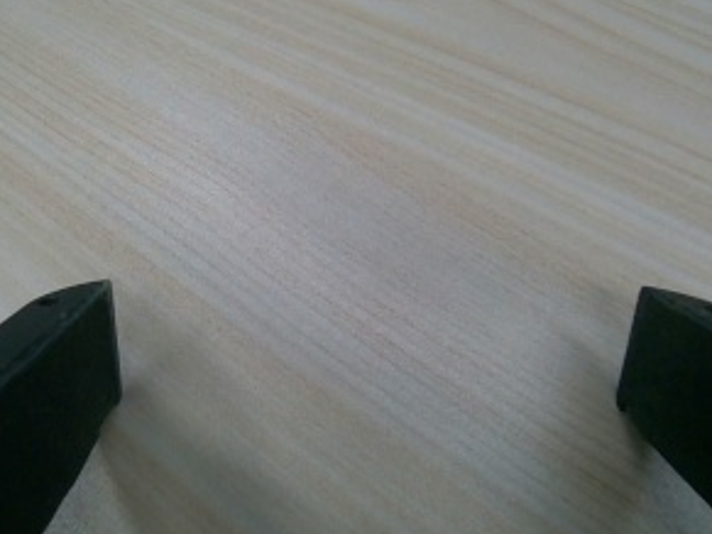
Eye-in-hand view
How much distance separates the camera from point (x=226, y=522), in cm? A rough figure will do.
9 cm

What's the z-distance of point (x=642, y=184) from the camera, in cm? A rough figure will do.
13 cm

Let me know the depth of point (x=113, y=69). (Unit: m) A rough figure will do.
0.13 m

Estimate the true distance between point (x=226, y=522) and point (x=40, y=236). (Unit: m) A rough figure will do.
0.07 m

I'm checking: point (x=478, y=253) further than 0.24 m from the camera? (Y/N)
N

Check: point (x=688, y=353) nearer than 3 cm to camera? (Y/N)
N

